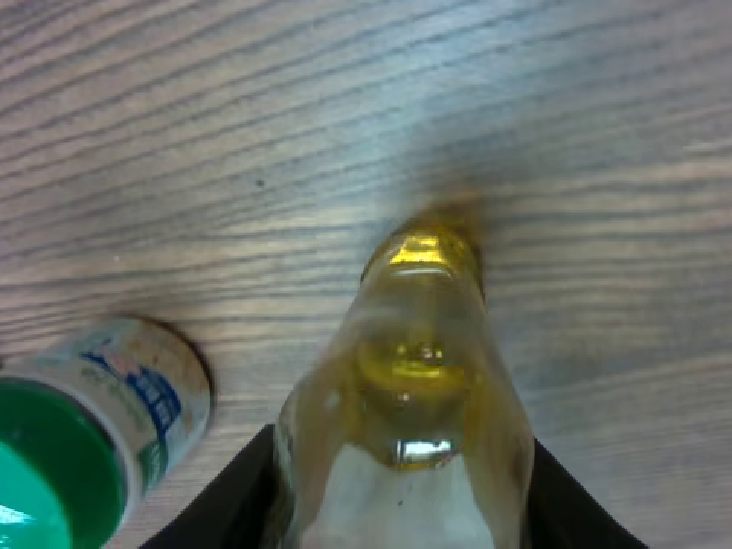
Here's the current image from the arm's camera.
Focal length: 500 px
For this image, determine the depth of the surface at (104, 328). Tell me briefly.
202mm.

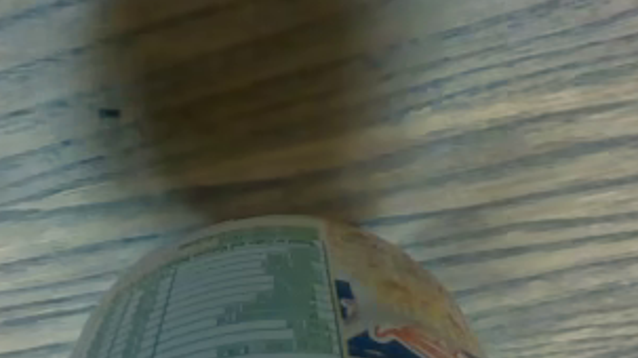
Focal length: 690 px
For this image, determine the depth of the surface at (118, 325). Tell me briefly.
91mm.

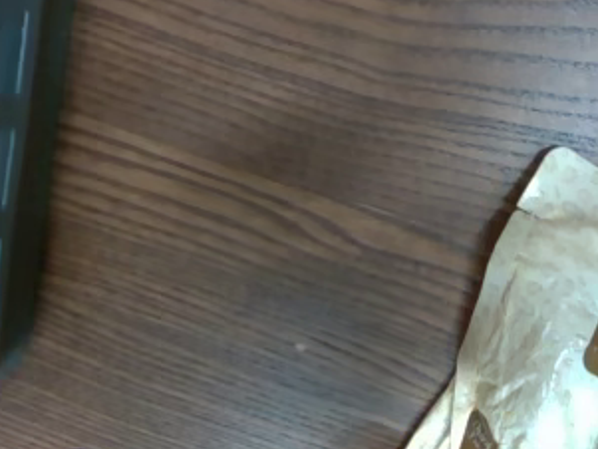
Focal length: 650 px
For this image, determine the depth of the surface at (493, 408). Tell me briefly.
217mm.

